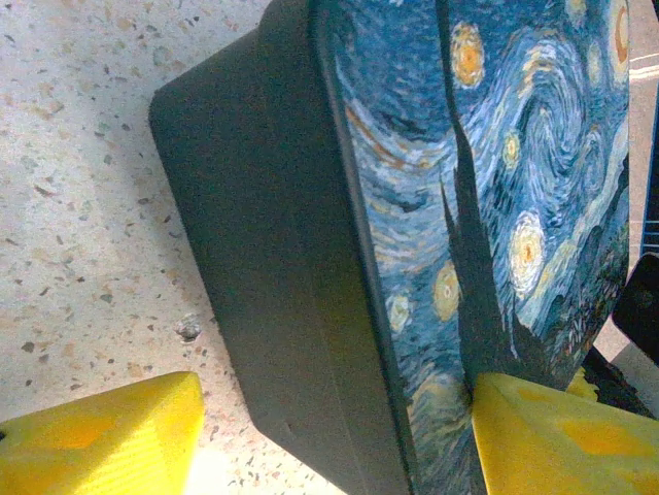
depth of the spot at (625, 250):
6.9 inches
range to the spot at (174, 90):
3.8 inches
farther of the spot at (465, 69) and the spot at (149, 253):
the spot at (149, 253)
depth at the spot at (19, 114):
3.6 inches
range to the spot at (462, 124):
3.0 inches
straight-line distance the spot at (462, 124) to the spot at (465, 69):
0.4 inches
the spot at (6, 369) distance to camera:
3.7 inches
